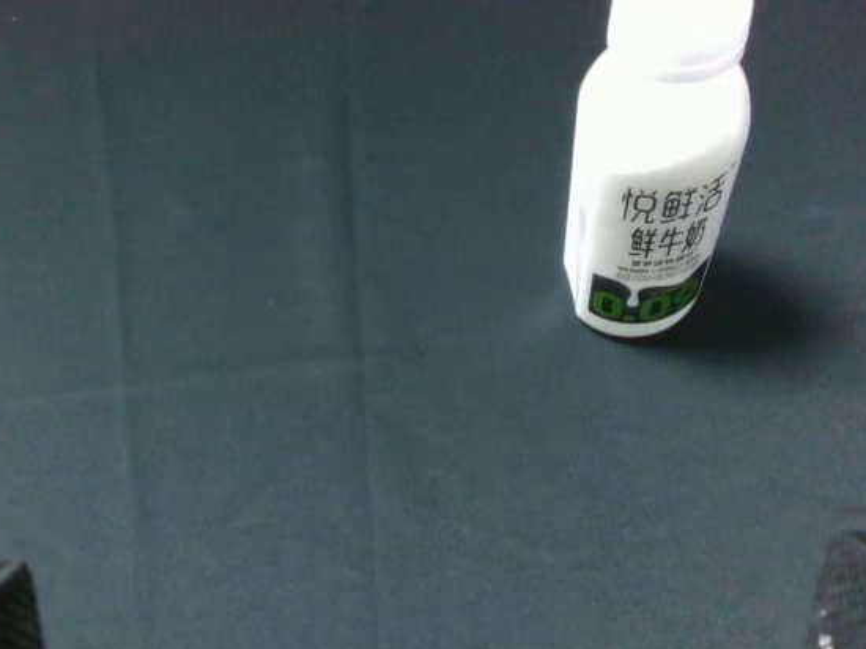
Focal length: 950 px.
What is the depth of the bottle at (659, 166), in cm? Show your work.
Actual span ≈ 5.3 cm
Edges: (574, 159), (735, 173)
Apparent span = √((735 - 574)² + (173 - 159)²) = 162 px
Distance from the camera = focal length · actual span / apparent span = 950 · 5.3 / 162 = 31.1 cm
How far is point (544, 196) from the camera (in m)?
0.43
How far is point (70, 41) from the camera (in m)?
0.50
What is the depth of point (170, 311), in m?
0.41
